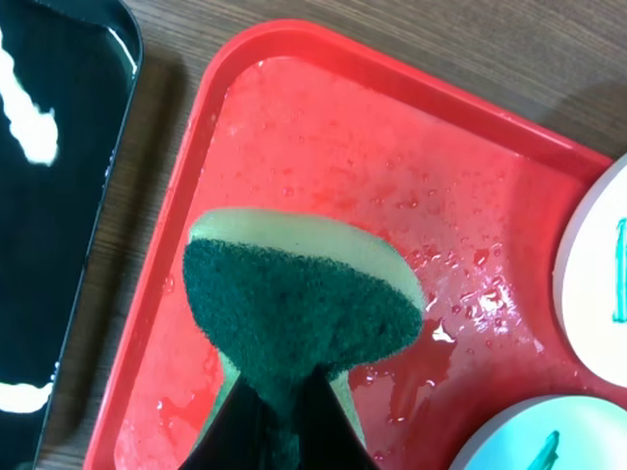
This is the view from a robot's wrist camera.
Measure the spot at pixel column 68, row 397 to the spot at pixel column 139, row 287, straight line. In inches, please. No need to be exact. ~3 inches
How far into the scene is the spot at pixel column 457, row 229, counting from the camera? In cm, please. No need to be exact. 27 centimetres, roughly.
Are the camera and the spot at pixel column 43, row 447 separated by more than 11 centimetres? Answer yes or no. yes
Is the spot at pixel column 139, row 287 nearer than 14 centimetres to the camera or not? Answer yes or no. no
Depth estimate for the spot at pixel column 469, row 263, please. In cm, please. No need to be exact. Approximately 27 centimetres.
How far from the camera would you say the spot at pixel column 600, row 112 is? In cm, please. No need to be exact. Approximately 28 centimetres.
